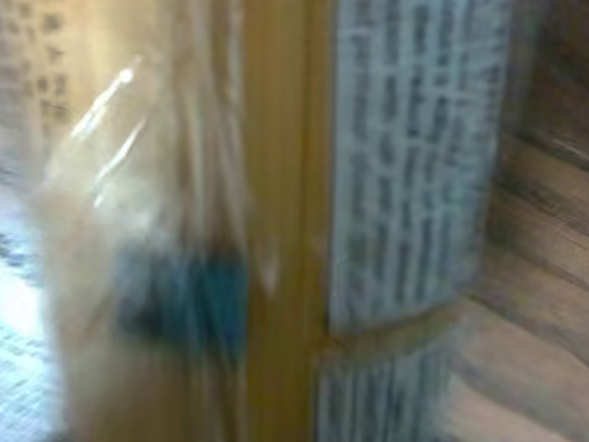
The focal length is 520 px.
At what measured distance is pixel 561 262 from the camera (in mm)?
105

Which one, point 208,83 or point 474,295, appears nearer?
point 208,83

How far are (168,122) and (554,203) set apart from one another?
0.073 m

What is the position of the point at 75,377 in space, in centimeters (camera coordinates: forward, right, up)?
(9.7, -4.2, -3.0)

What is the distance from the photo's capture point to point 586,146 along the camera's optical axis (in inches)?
3.83

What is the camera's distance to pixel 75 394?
99 mm

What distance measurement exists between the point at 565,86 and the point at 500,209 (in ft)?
0.078

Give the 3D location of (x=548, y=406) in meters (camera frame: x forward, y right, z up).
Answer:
(0.116, 0.054, -0.040)

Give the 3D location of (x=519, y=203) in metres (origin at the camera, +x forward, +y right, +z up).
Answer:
(0.099, 0.041, 0.003)

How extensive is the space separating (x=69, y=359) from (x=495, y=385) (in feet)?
0.286

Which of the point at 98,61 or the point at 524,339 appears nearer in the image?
the point at 98,61

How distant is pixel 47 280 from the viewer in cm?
9.2

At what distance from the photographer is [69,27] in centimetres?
7.2

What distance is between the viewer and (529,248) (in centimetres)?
10.3

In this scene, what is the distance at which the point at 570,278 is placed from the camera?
0.348ft

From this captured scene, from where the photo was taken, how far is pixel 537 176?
0.321 feet

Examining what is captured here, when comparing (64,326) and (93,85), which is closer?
(93,85)

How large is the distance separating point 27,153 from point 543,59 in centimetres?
8.9

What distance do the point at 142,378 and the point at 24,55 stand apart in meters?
0.053

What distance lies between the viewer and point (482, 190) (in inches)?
3.82

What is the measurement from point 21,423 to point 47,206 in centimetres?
4.9
